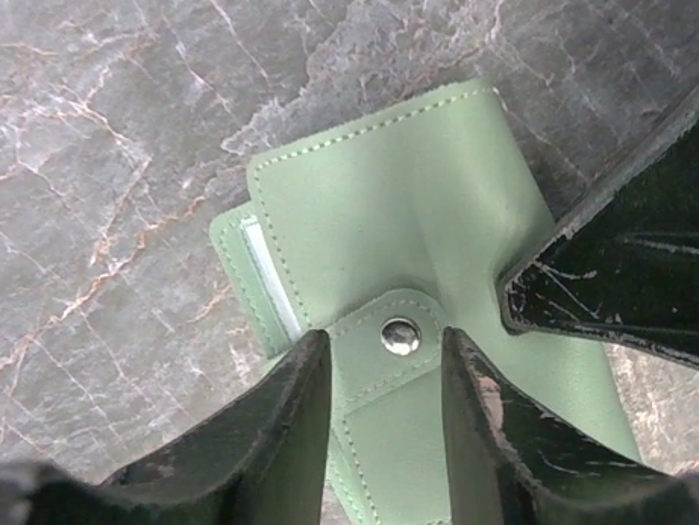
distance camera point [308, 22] 0.176 meters
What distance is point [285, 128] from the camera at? 0.179 meters
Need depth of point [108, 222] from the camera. 0.190 meters
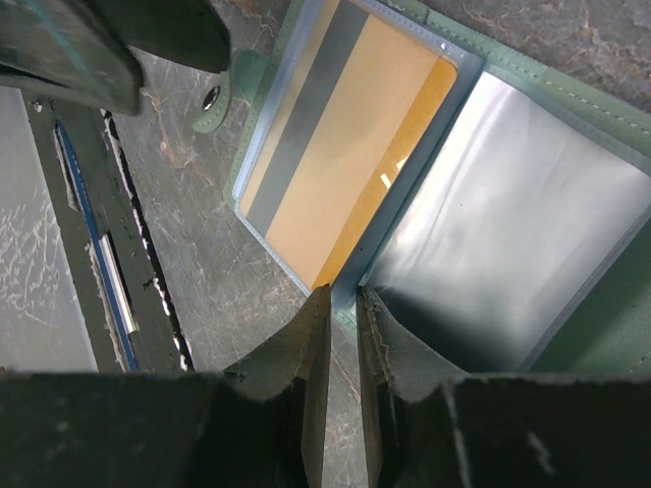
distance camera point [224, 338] 0.218 meters
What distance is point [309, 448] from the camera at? 0.076 meters
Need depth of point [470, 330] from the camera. 0.119 meters
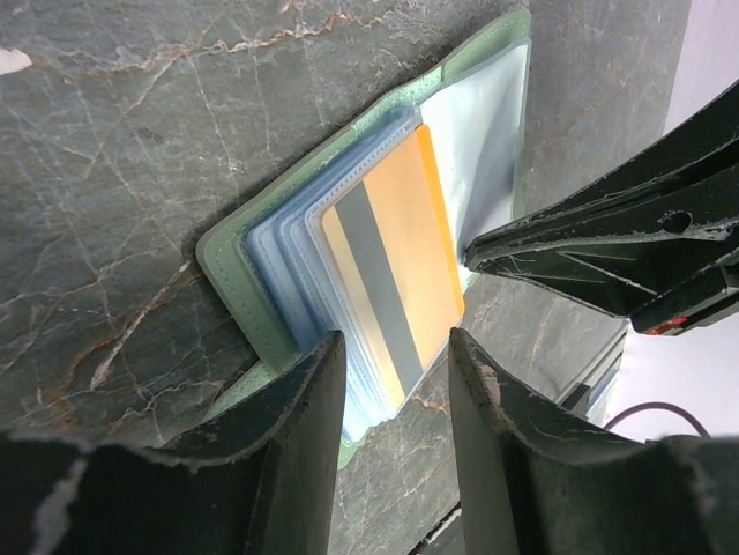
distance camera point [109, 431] 0.112 meters
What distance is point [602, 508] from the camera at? 0.042 meters
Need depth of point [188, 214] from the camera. 0.115 meters
